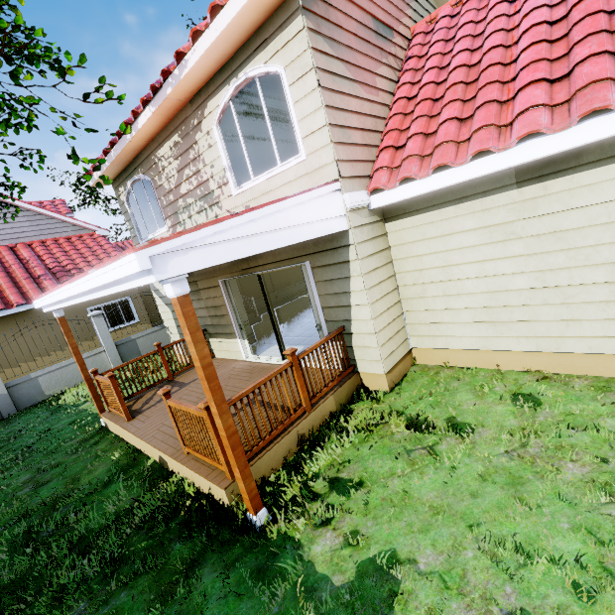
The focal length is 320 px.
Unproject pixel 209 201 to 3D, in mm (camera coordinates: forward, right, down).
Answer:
(6925, -2131, -2304)

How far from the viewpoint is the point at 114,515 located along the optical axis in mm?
4240

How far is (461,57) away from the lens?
5.20 metres

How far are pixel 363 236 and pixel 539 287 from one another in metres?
2.61

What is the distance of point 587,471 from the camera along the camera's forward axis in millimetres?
3107

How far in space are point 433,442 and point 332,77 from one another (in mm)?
5338

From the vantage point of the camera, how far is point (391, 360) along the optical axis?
5.57 m

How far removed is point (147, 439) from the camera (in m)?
5.34

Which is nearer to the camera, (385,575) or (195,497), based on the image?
(385,575)

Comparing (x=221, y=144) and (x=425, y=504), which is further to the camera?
(x=221, y=144)

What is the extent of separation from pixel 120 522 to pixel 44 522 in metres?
1.36

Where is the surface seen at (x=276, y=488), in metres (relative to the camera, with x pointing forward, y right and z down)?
(3.98, -0.39, 2.28)

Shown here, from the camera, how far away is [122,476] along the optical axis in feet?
16.7

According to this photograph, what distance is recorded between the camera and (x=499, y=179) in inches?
174

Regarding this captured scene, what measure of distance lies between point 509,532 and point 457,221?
3989 mm

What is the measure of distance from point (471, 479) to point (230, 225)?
3.70m

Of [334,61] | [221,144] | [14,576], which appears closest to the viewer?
[14,576]

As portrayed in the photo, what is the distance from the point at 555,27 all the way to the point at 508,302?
12.2ft

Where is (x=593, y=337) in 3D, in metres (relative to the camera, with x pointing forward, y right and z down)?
(4.34, 3.90, 0.41)

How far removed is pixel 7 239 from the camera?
15.4 m

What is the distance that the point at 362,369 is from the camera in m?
5.69

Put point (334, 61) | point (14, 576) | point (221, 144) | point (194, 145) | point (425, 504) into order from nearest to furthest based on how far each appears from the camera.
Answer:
1. point (425, 504)
2. point (14, 576)
3. point (334, 61)
4. point (221, 144)
5. point (194, 145)

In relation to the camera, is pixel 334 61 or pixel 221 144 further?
pixel 221 144
